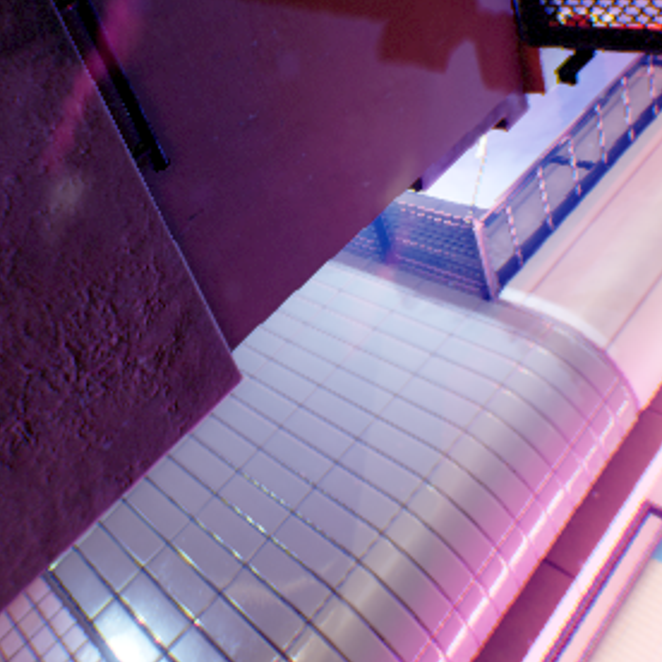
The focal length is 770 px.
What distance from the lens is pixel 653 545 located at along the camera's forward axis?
296 inches

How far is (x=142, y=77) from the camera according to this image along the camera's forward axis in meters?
2.01

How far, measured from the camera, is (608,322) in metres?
7.34

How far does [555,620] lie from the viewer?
656cm

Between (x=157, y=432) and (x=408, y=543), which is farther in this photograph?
(x=408, y=543)

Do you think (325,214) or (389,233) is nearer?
(325,214)

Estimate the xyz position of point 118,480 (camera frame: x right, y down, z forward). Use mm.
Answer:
(-622, 418, 2280)

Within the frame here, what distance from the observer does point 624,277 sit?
7.57 m

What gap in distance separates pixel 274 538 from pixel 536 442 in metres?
2.27

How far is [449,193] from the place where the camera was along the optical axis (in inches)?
297

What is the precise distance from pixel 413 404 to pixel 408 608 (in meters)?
1.68

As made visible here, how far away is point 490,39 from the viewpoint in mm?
3071

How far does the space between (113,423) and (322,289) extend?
21.0ft

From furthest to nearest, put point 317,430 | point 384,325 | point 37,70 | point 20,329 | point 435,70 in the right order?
point 384,325
point 317,430
point 435,70
point 20,329
point 37,70

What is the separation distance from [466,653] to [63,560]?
339 centimetres

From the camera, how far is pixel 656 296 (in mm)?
7574

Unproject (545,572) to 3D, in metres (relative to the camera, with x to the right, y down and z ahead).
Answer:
(1.65, 1.83, 6.71)

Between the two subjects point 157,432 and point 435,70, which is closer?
point 157,432

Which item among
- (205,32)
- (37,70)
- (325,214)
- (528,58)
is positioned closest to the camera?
(37,70)

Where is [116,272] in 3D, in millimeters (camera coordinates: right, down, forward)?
(-583, -163, 2031)

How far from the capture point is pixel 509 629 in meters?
6.48

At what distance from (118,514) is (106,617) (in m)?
0.94

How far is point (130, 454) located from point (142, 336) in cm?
36
